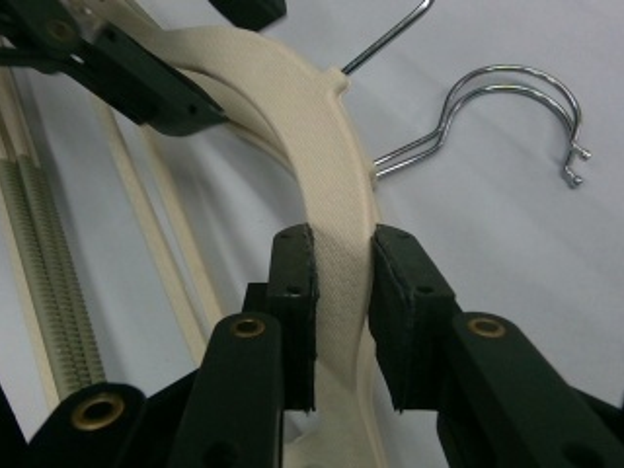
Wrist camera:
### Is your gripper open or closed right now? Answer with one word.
Closed

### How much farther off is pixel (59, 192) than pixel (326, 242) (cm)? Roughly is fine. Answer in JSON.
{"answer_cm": 8}

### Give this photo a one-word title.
Hangers

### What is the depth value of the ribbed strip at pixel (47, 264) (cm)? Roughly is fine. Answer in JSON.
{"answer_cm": 16}

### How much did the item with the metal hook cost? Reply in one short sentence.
I can't tell its price from a photo.

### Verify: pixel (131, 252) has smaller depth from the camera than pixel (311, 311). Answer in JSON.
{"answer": false}

